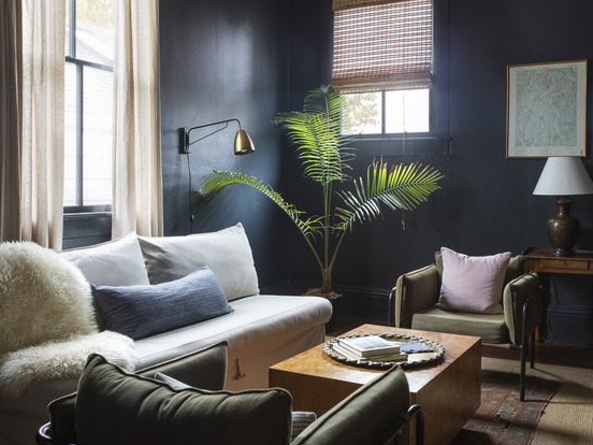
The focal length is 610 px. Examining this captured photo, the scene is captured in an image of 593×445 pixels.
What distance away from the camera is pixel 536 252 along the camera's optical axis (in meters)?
4.58

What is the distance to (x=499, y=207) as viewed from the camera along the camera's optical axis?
16.0 feet

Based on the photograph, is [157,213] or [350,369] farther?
[157,213]

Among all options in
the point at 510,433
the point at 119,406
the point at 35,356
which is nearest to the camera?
the point at 119,406

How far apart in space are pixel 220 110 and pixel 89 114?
126cm

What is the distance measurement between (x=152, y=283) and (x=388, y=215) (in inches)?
98.8

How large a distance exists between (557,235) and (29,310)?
3472 millimetres

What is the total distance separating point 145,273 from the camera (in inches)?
134

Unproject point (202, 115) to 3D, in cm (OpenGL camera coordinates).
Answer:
(-71, 81, -465)

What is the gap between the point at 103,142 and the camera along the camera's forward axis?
3.91 meters

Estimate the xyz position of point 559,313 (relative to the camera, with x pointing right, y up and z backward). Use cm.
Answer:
(203, -70, -467)

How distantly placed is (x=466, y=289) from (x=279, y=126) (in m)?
2.44

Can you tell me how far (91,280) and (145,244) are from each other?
1.77 ft

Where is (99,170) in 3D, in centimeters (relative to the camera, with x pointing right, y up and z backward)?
(-123, 33, -388)

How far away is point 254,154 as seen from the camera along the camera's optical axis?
5.27 m

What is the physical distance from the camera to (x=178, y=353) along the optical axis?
2.83 meters

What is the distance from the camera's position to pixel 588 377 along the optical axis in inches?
151

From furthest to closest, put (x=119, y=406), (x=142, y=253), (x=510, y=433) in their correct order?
(x=142, y=253) → (x=510, y=433) → (x=119, y=406)

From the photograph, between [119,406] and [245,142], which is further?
[245,142]

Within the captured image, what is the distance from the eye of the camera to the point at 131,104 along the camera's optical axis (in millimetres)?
3891

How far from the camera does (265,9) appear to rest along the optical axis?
17.7 feet

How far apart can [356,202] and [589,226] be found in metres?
1.79

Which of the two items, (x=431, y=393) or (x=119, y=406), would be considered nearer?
(x=119, y=406)
